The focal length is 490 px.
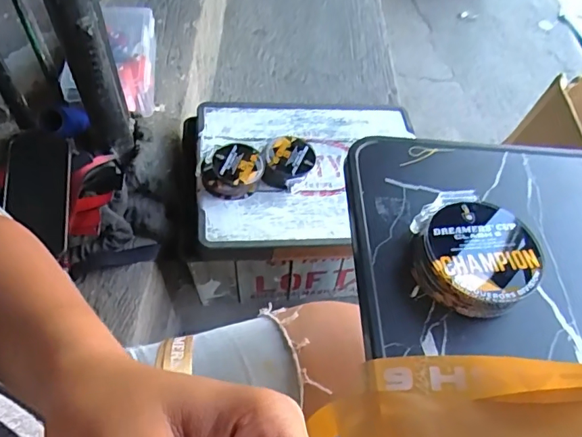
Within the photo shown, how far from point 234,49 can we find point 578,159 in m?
0.964

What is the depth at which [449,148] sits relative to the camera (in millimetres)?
405

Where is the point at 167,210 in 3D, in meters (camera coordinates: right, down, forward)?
(-0.182, -0.013, 0.715)

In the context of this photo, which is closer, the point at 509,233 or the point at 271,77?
the point at 509,233

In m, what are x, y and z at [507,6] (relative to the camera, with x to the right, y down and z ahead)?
(0.770, -0.753, 1.757)

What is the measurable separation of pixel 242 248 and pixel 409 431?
44.1 cm

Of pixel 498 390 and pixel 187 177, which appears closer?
pixel 498 390

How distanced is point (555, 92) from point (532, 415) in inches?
32.95

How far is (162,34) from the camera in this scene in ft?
3.165

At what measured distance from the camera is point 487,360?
0.262m

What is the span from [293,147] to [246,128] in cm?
11.1

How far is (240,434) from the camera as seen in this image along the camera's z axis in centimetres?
14.5

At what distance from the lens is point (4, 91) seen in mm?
693

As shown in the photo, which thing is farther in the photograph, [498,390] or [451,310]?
[451,310]

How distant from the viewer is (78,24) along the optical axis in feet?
1.783

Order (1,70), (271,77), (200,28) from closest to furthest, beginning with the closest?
(1,70) → (200,28) → (271,77)

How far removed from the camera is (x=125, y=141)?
750mm

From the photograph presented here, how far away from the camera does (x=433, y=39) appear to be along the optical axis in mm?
1681

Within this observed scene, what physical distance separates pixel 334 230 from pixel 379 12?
0.828m

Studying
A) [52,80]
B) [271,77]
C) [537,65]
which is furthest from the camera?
[537,65]

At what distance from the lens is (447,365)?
27.0 centimetres

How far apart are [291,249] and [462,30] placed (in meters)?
1.430

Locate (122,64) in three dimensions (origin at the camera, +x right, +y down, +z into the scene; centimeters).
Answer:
(-27.8, -25.3, 79.7)
